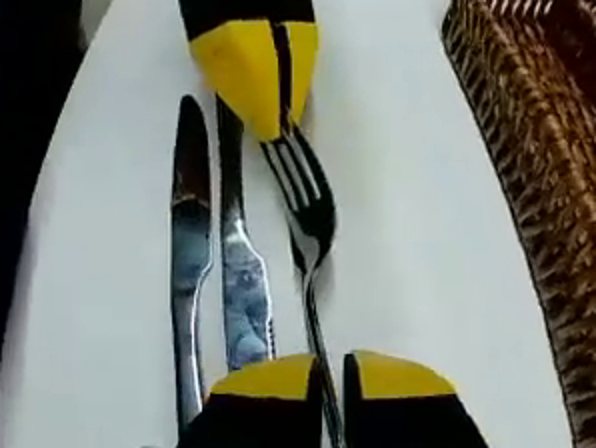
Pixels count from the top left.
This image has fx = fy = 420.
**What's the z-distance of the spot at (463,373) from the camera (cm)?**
15.7

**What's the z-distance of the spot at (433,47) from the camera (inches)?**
9.6

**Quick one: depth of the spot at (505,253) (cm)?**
18.0

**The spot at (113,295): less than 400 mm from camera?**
yes

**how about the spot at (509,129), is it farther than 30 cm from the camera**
no

